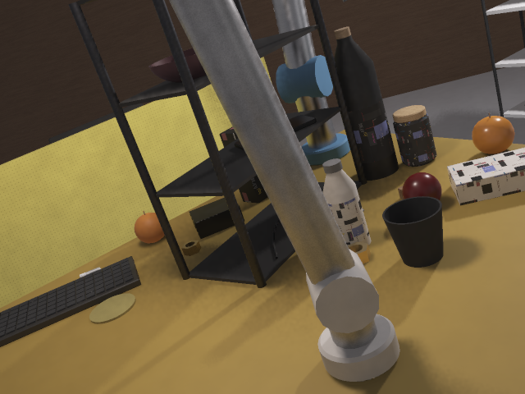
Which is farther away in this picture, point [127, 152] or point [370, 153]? point [127, 152]
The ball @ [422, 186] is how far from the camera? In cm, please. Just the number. 97.4
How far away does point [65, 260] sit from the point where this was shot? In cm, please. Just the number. 158.3
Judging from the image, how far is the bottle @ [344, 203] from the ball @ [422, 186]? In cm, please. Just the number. 15.0
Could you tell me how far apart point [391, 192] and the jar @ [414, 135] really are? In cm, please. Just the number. 13.7
